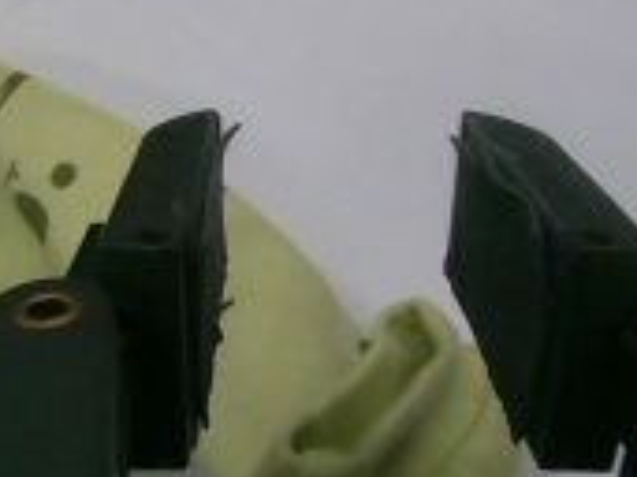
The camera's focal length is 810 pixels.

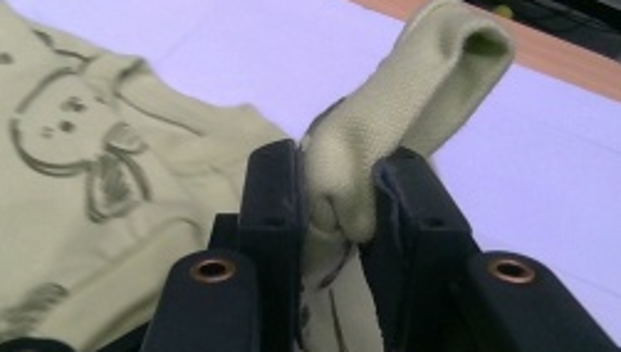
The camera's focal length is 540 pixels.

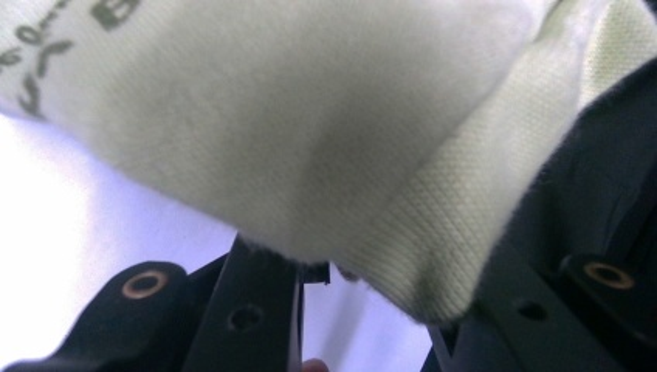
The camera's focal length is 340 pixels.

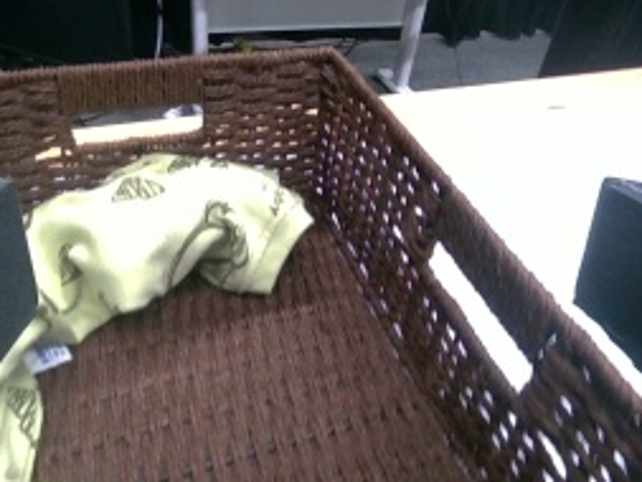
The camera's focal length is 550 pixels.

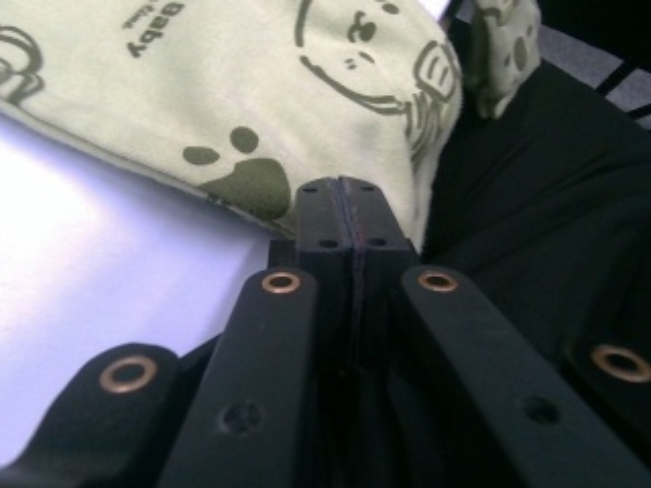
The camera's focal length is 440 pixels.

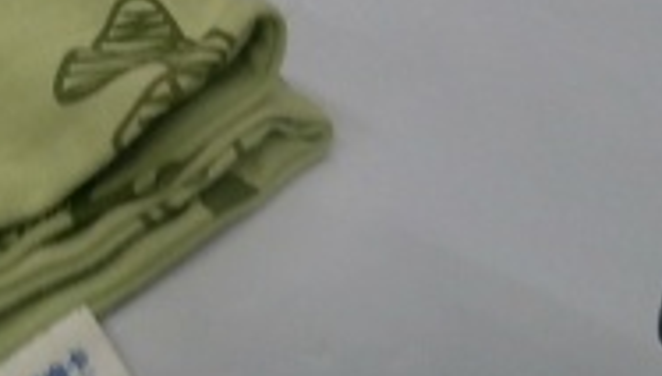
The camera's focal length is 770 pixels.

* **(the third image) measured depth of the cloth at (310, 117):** 65 millimetres
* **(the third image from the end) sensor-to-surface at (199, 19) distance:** 1607 millimetres
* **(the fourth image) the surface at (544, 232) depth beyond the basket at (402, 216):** 138 millimetres
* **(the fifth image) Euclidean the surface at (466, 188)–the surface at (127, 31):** 163 millimetres
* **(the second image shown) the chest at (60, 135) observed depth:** 225 millimetres
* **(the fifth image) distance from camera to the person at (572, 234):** 198 millimetres
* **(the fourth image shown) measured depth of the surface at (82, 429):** 267 millimetres
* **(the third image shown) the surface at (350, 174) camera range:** 63 millimetres
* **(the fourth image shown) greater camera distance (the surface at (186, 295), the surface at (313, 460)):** The surface at (186, 295)
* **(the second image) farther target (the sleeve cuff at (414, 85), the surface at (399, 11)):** The surface at (399, 11)
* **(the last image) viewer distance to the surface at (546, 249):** 169 millimetres
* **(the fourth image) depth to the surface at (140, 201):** 298 millimetres
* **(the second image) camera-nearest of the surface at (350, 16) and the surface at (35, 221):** The surface at (35, 221)
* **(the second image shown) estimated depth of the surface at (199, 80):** 279 millimetres
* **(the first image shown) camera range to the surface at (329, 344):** 170 millimetres
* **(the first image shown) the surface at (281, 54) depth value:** 264 millimetres
